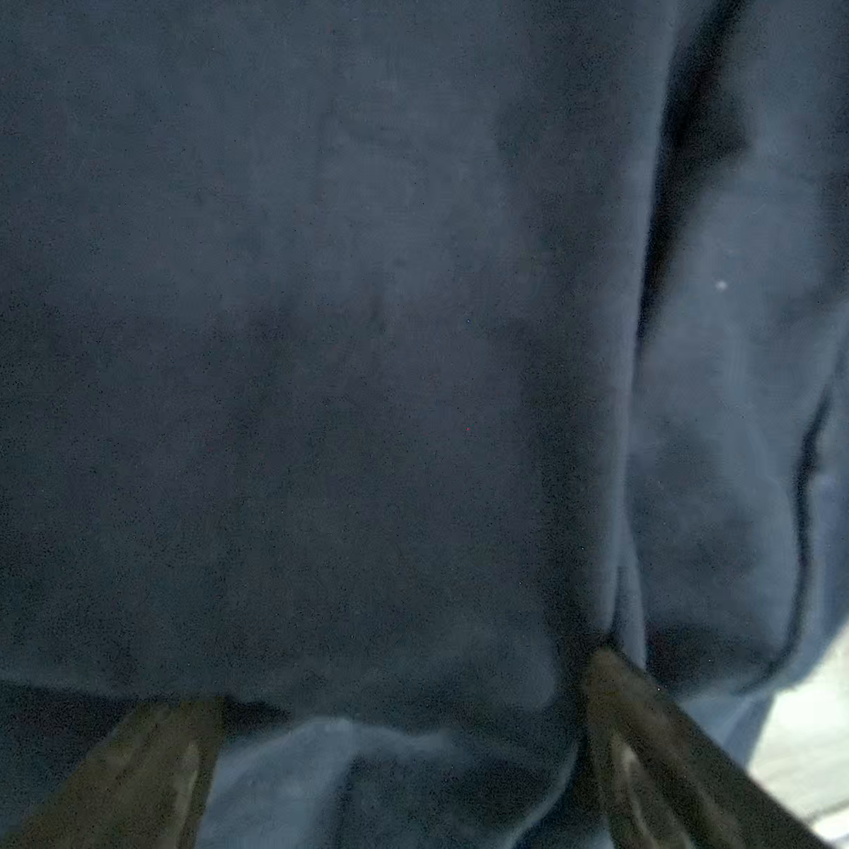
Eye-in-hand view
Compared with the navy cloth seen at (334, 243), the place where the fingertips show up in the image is lower.
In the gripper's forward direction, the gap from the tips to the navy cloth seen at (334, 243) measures 2.5 centimeters.
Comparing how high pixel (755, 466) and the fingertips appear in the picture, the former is higher.
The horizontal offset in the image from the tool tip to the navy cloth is 0.9 centimeters to the left.
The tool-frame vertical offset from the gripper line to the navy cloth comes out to 7.5 centimeters up.
